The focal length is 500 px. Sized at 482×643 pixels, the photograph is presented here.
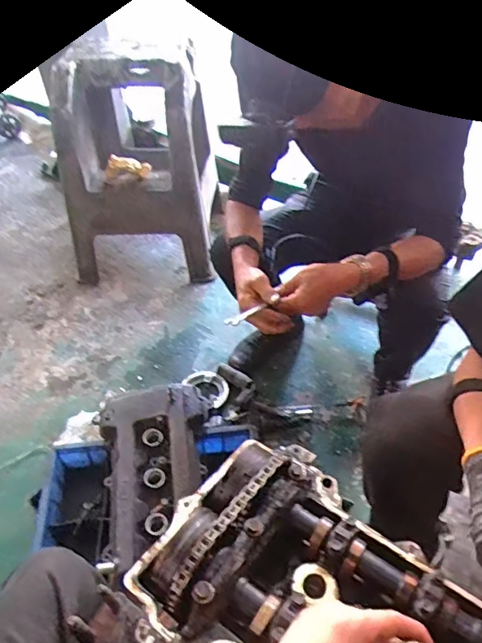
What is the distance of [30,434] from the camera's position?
115.0 cm

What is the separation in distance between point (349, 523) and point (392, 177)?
86.7 centimetres

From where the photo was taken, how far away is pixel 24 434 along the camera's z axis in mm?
1147

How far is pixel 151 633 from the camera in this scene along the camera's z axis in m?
0.404

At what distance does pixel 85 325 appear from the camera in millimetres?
1439

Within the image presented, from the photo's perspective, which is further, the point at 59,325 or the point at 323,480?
the point at 59,325

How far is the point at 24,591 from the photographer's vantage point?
0.478 m

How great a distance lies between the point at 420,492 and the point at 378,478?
7.7 centimetres

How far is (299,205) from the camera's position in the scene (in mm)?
1183

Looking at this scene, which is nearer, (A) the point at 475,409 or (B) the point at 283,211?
(A) the point at 475,409

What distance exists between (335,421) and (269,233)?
1.547ft

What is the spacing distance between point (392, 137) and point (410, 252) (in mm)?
347

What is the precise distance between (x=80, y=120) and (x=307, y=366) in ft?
3.220

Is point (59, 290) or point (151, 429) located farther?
point (59, 290)

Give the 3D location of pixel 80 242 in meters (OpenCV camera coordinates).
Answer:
(-0.515, -0.252, 1.588)

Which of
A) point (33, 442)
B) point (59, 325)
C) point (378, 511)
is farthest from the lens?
point (59, 325)

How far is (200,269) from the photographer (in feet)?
5.250

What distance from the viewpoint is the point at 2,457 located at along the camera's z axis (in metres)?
1.102

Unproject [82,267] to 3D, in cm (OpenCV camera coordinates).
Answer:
(-52.4, -17.9, 164.0)

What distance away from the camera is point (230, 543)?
453 millimetres

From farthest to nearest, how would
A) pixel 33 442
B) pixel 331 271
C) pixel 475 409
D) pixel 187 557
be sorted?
pixel 33 442 > pixel 331 271 > pixel 475 409 > pixel 187 557

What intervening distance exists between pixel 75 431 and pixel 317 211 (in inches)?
29.76

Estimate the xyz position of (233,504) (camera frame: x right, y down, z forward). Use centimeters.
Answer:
(-0.7, 16.8, 45.5)
